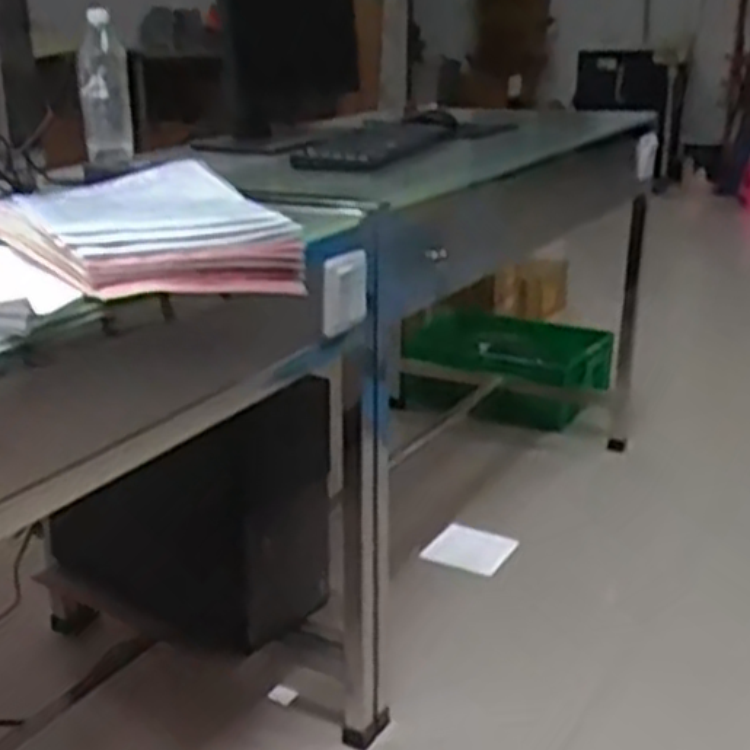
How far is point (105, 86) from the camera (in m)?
1.51
